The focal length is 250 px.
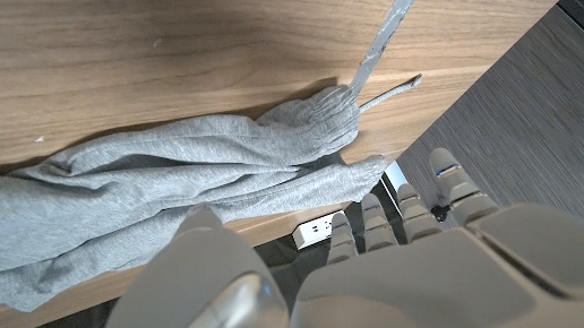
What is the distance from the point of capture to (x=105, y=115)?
0.582 feet

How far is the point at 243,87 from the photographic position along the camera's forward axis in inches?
7.95

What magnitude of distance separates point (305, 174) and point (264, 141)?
75 millimetres

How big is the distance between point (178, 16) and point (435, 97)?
0.321m

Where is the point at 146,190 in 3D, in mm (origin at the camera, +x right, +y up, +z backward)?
(-106, -19, -190)

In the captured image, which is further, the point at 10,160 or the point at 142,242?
the point at 142,242

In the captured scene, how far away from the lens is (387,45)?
225 mm

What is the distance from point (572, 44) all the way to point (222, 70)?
164.5 cm

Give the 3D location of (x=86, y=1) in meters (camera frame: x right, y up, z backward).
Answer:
(-0.093, 0.067, -0.128)

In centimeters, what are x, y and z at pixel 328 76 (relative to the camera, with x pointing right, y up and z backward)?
(3.3, 7.0, -22.7)

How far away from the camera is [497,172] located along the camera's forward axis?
3.826 feet

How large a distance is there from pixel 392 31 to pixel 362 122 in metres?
0.118

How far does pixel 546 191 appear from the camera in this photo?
1.048 meters

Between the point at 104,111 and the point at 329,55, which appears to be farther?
the point at 329,55

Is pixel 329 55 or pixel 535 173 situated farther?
pixel 535 173

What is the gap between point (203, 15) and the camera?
150 millimetres

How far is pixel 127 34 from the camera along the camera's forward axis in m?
0.144

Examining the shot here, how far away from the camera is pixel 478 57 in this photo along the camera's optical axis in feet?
0.975

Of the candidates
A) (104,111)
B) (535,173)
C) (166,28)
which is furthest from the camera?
(535,173)

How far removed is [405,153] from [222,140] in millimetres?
1445

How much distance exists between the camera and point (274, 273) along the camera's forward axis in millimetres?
609

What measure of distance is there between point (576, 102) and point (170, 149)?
158.9 centimetres

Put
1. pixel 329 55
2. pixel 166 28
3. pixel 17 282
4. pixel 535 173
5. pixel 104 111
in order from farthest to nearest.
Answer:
pixel 535 173
pixel 17 282
pixel 329 55
pixel 104 111
pixel 166 28
